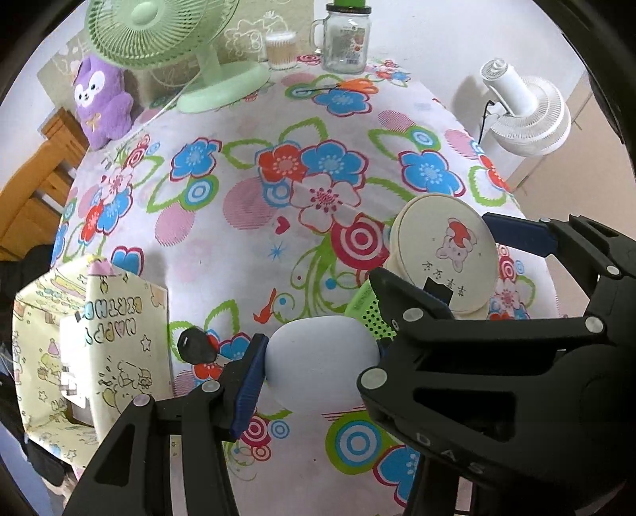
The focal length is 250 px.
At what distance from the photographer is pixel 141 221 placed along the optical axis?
0.747 ft

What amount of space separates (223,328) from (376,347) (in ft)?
0.450

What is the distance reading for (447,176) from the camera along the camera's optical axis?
240 mm

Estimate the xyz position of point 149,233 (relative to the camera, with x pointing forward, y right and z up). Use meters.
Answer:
(0.221, -0.191, 0.049)

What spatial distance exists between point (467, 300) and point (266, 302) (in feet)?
0.492

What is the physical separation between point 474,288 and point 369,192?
0.150 meters

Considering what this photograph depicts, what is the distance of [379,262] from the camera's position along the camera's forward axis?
20.9 cm

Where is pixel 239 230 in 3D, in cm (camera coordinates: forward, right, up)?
(21.9, -7.7, 4.4)

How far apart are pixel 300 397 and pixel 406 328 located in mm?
56

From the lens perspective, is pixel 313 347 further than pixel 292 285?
No

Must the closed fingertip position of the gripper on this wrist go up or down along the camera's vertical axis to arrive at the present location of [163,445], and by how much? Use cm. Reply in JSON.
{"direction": "down", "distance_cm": 2.1}

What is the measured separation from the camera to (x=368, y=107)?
279 millimetres

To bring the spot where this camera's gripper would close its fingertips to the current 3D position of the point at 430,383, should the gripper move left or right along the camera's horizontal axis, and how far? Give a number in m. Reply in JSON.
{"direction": "right", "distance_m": 0.029}

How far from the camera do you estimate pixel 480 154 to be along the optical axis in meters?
0.258

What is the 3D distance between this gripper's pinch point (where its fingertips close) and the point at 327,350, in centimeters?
2.8

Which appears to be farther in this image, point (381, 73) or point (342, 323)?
point (381, 73)

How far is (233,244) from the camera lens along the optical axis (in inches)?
8.47

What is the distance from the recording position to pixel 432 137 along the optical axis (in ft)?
0.861

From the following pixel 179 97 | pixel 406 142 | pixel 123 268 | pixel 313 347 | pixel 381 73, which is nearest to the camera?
pixel 313 347

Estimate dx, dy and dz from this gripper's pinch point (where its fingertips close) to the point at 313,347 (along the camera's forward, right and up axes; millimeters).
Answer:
(-28, -3, 4)

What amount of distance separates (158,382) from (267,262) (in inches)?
5.55

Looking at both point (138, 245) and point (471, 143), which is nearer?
point (138, 245)

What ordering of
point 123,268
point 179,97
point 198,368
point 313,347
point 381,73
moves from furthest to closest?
point 381,73 → point 179,97 → point 123,268 → point 198,368 → point 313,347

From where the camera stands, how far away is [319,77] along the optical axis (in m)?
0.313

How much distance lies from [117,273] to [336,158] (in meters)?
0.238

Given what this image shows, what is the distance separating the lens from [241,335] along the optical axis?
0.624 feet

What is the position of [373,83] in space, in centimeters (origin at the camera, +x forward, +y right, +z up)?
(30.7, 8.9, 32.4)
